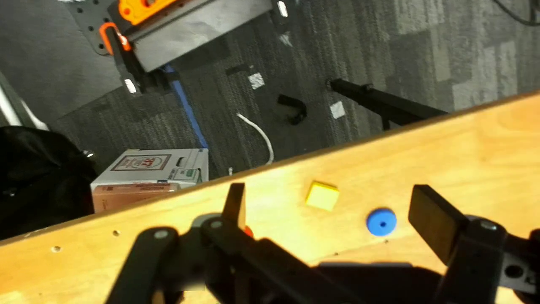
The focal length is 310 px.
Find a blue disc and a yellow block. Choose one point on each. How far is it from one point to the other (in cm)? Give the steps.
Blue disc: at (378, 219), depth ~ 38.5 cm
Yellow block: at (322, 196), depth ~ 36.8 cm
Difference in the image plane ~ 7.8 cm
Depth difference = 38.5 - 36.8 = 1.7 cm
Distance = sqrt(difference in the image plane**2 + depth difference**2) = sqrt(7.8**2 + 1.7**2) = 8.0 cm
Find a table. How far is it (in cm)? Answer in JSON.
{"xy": [473, 160], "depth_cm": 37.1}
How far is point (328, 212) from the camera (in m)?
0.390
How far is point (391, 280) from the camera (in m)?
0.090
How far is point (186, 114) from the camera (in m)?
1.238
